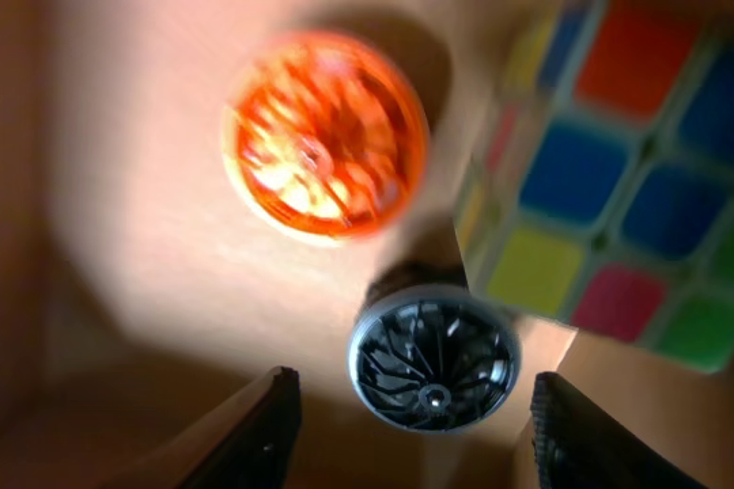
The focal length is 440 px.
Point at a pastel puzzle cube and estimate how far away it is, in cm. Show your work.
Position in the image: (657, 188)
Endpoints: (609, 336), (710, 29)
Apparent size = √((710 - 609)² + (336 - 29)²) = 323 px
Physical size ≈ 5.7 cm
Depth = focal length · physical size / apparent size = 440 · 5.7 / 323 = 7.8 cm
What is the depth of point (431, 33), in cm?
12.1
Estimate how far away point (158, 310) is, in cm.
15.6
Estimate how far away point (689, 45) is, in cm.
7.0
